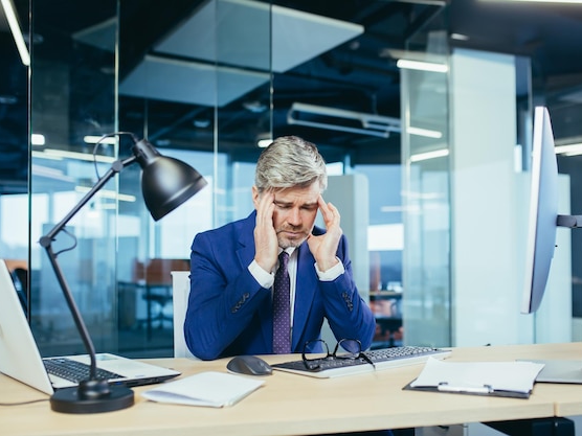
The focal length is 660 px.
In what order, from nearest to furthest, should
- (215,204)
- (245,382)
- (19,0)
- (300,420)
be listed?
(300,420)
(245,382)
(19,0)
(215,204)

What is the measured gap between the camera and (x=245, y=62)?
506cm

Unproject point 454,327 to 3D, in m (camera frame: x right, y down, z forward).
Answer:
(1.31, 0.88, 5.28)

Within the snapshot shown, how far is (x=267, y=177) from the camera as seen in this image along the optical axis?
2158 millimetres

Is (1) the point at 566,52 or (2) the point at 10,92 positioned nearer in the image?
(2) the point at 10,92

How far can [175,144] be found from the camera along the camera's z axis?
7773 millimetres

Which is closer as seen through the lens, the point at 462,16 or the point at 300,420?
the point at 300,420

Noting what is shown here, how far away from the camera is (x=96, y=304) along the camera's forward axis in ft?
14.5

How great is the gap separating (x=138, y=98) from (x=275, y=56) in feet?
7.57

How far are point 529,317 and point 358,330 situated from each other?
3807mm

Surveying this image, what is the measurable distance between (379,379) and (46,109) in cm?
328

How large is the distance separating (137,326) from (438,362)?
616 centimetres

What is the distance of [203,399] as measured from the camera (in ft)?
4.38

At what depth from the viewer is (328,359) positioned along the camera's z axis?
5.90ft

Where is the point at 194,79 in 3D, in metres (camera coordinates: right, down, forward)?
(-1.05, -1.49, 7.19)

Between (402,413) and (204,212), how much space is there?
483cm

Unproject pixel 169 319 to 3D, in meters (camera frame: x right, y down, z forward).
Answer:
(-1.40, 1.16, 7.63)

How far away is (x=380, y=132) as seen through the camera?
977cm

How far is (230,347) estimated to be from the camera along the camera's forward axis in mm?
2231

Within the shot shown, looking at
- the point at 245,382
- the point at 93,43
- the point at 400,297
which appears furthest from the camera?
the point at 400,297

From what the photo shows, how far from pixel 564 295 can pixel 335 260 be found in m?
4.16

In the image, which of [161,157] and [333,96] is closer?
[161,157]

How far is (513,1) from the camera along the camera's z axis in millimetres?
5260
